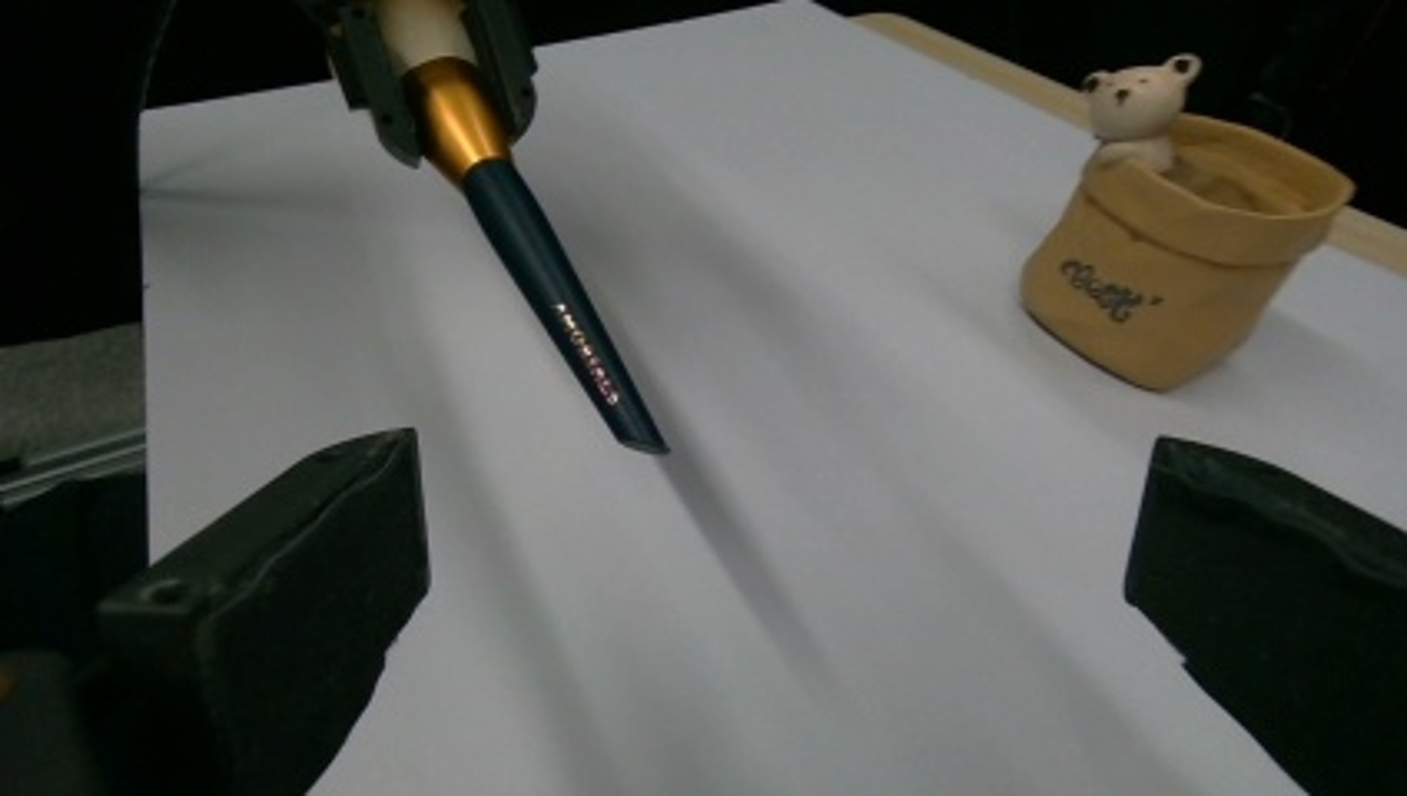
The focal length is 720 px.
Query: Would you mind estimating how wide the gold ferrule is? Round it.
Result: About 2 centimeters
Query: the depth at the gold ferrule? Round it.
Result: About 20 centimeters
